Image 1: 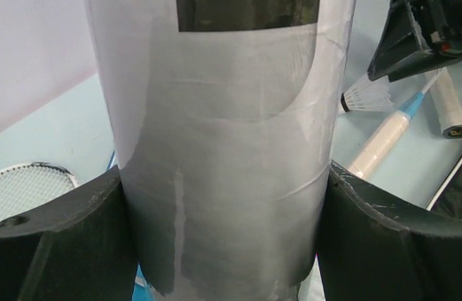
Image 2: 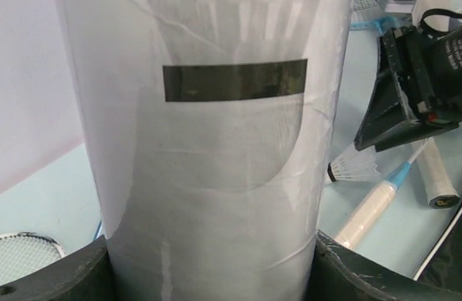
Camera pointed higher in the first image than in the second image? no
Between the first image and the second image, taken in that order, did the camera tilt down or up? up
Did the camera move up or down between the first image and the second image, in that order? up
